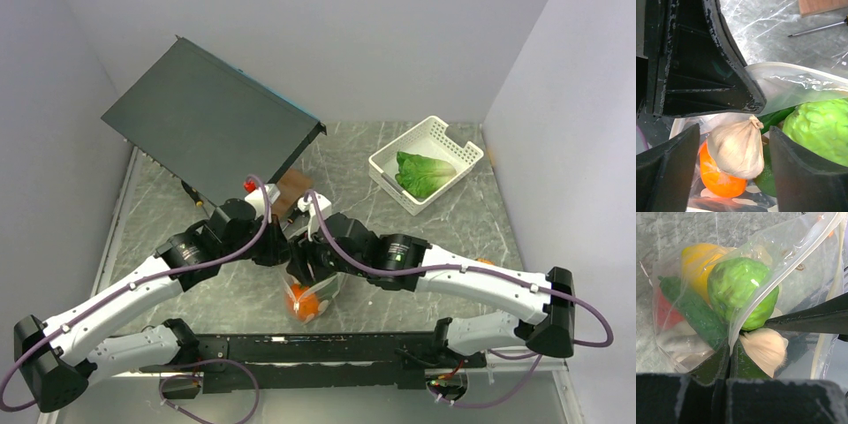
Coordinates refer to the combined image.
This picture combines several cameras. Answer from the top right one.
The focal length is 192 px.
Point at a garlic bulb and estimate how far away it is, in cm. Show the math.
Location: (736, 148)
Edge pixels: (735, 121), (735, 177)
Size in the image = 177 − 121 = 56 px
Physical size ≈ 4.5 cm
Distance from the camera = focal length × physical size / size in the image = 192 × 4.5 / 56 = 15.4 cm
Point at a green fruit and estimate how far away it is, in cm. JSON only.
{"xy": [824, 126], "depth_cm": 15.0}
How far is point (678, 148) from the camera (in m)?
0.099
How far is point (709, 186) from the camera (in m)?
0.197
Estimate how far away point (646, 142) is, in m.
0.417
